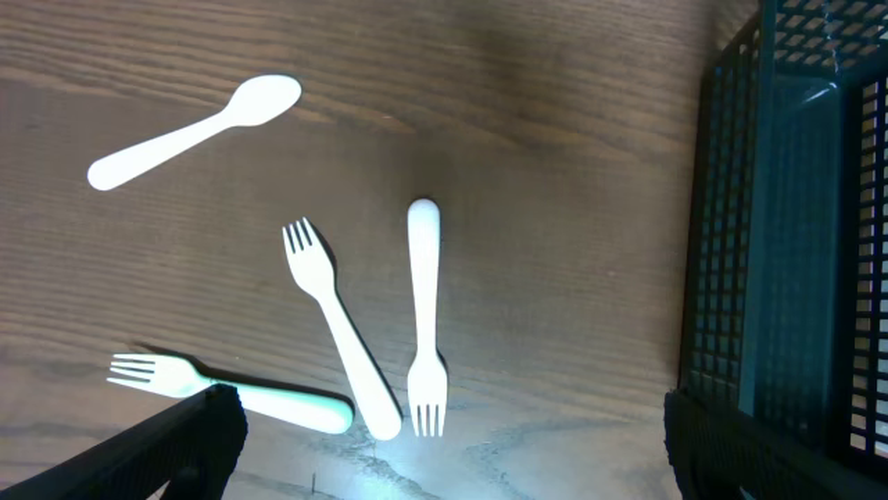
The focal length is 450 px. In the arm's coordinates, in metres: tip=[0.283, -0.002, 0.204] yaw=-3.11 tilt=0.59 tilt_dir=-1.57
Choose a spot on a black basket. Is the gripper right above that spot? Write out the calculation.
Black basket: pixel (784, 340)
Where the gripper would land: (438, 340)
Offset right in the image ≈ 0.238 m
Offset up in the image ≈ 0.001 m
Image right, in the arm's axes = (cos(yaw), sin(yaw)) = (cos(-3.11), sin(-3.11)) = (-1.000, -0.032)
Image up, in the arm's axes = (-sin(yaw), cos(yaw)) = (0.032, -1.000)
Move = offset right · image right + offset up · image up = 0.238 · (-1.000, -0.032) + 0.001 · (0.032, -1.000) = (-0.238, -0.009) m
Goal = tip + move = (0.283, -0.002) + (-0.238, -0.009) = (0.045, -0.011) m
Length of the move = √((-0.238)² + (-0.009)²) = 0.238 m
Lined up (within 0.02 m)? 0.238 ≥ 0.02, so no
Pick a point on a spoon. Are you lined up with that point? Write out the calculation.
Spoon: pixel (267, 95)
Where the gripper would land: (438, 340)
Offset right in the image ≈ -0.125 m
Offset up in the image ≈ 0.172 m
Image right, in the arm's axes = (cos(yaw), sin(yaw)) = (cos(-3.11), sin(-3.11)) = (-1.000, -0.032)
Image up, in the arm's axes = (-sin(yaw), cos(yaw)) = (0.032, -1.000)
Move = offset right · image right + offset up · image up = -0.125 · (-1.000, -0.032) + 0.172 · (0.032, -1.000) = (0.131, -0.168) m
Goal = tip + move = (0.283, -0.002) + (0.131, -0.168) = (0.414, -0.170) m
Length of the move = √(0.131² + (-0.168)²) = 0.213 m
Lined up (within 0.02 m)? 0.213 ≥ 0.02, so no
